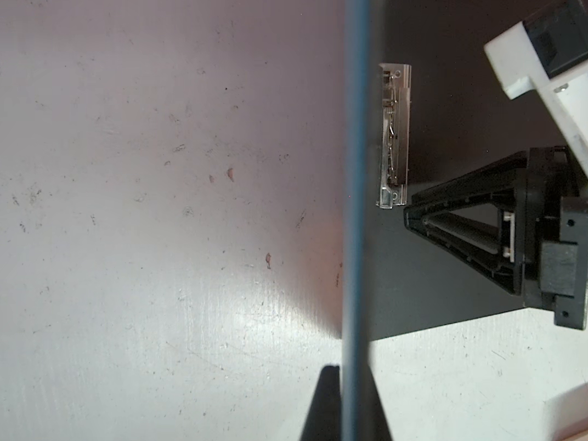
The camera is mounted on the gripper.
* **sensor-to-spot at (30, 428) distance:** 10 in
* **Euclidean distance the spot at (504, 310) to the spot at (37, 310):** 14 in
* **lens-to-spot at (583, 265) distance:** 6 in
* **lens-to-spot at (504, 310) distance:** 13 in
